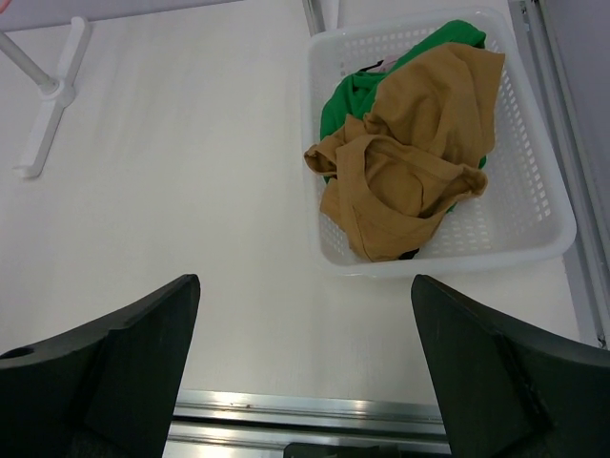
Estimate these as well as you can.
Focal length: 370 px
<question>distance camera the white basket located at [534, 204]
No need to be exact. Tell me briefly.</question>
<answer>I'd estimate 43 centimetres.</answer>
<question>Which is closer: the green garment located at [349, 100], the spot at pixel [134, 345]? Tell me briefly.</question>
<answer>The spot at pixel [134, 345], by the look of it.</answer>
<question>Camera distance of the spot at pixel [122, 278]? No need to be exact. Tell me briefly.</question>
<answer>About 54 centimetres from the camera.</answer>
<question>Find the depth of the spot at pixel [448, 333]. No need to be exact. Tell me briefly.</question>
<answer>It's 11 centimetres away.</answer>
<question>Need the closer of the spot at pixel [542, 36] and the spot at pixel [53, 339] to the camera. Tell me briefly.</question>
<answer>Closer: the spot at pixel [53, 339]</answer>
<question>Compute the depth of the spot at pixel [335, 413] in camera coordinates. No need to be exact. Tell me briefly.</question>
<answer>Roughly 43 centimetres.</answer>
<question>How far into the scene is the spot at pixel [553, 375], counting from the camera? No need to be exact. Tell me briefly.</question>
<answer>About 6 centimetres from the camera.</answer>
